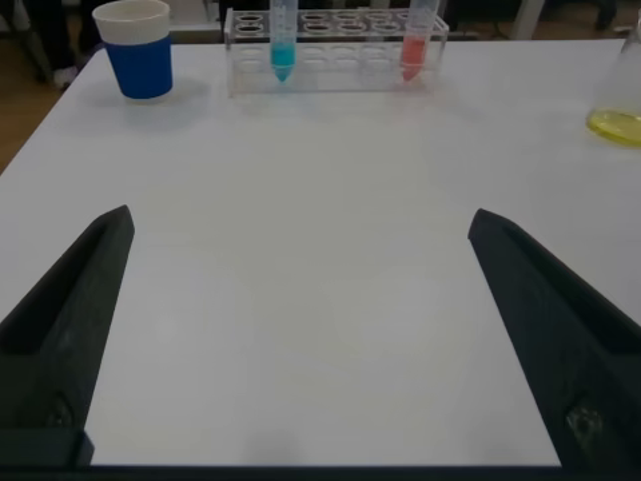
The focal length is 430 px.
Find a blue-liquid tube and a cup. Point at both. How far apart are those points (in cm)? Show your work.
Blue-liquid tube: pixel (282, 68), depth ≈ 47.8 cm
Cup: pixel (148, 55), depth ≈ 44.1 cm
Difference in the image plane ≈ 13.9 cm
Depth difference = 47.8 - 44.1 = 3.7 cm
Distance = sqrt(difference in the image plane^2 + depth difference^2) = sqrt(13.9^2 + 3.7^2) = 14.4 cm
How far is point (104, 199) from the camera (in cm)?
36.0
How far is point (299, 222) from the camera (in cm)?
33.7
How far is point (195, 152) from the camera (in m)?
0.41
